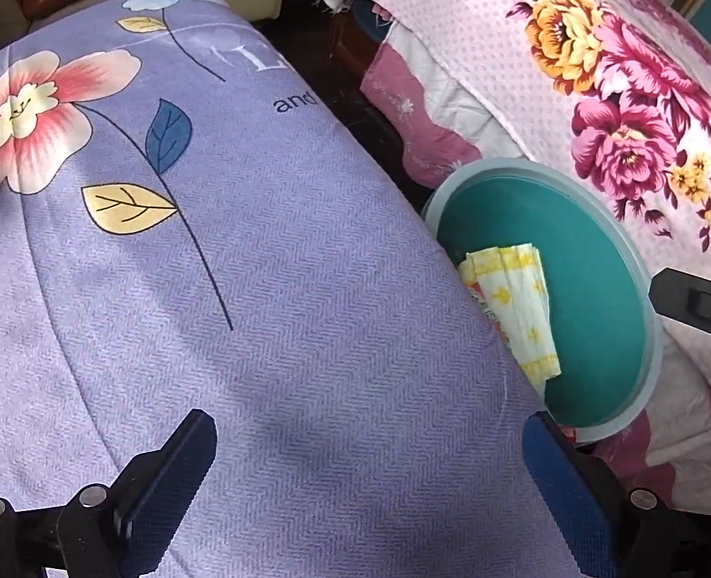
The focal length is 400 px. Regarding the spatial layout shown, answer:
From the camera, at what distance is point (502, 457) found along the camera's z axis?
0.148m

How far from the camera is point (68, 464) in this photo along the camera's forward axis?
0.373 ft

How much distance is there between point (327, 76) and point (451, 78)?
2.110ft

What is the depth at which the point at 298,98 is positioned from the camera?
213 millimetres

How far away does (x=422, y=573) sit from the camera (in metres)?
0.123

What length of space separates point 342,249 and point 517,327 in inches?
8.69

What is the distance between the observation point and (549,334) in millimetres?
341

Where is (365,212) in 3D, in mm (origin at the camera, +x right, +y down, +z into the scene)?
(5, -36, 185)

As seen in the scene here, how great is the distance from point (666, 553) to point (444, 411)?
0.367 feet

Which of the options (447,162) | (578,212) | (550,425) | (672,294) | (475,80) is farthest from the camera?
(447,162)

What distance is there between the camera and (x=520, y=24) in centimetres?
35.3

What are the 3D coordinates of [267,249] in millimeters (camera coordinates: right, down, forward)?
(-38, -18, 169)

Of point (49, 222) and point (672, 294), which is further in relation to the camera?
point (49, 222)

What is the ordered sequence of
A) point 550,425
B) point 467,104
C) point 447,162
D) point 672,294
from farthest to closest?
point 447,162, point 467,104, point 672,294, point 550,425

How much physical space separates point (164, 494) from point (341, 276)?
0.378 feet

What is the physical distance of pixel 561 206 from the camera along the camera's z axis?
0.333m

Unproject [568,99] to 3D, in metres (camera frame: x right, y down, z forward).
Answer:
(0.230, -0.211, 0.352)

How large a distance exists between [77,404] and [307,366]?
97 millimetres

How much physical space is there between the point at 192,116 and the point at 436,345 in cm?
17.8

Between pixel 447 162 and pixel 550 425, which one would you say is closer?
pixel 550 425

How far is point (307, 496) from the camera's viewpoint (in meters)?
0.129

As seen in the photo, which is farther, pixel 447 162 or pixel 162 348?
pixel 447 162

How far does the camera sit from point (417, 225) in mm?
190
